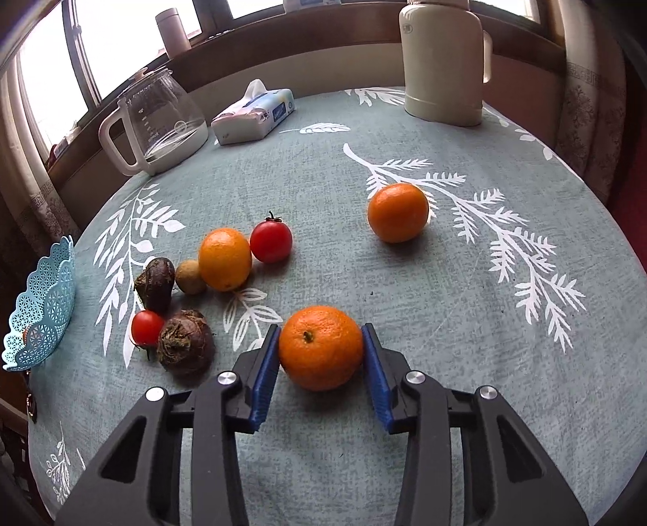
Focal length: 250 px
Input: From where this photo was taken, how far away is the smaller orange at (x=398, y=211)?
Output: about 14.3 centimetres
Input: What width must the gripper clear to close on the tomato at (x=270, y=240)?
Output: about 3.0 centimetres
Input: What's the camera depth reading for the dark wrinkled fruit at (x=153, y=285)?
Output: about 14.8 centimetres
